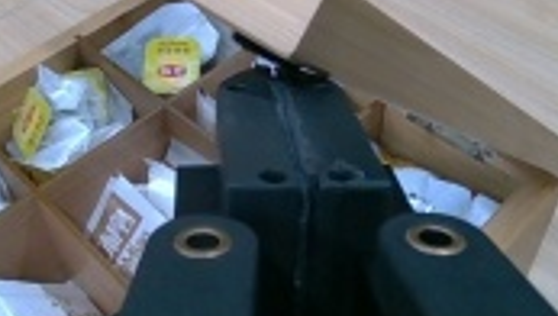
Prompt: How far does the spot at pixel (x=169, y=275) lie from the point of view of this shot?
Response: 6.6 centimetres.

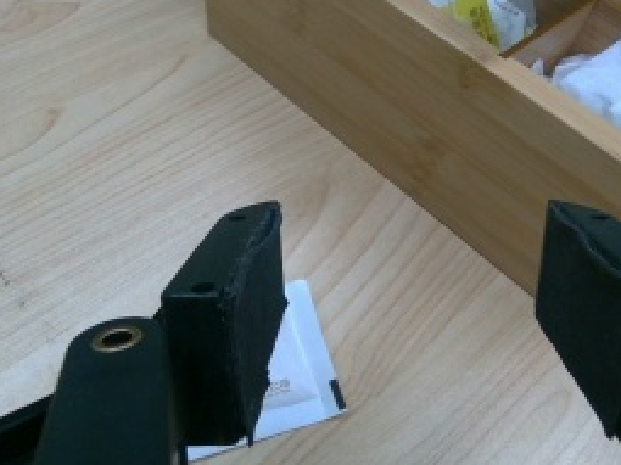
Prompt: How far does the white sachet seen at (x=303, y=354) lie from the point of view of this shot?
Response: 18.2 centimetres.

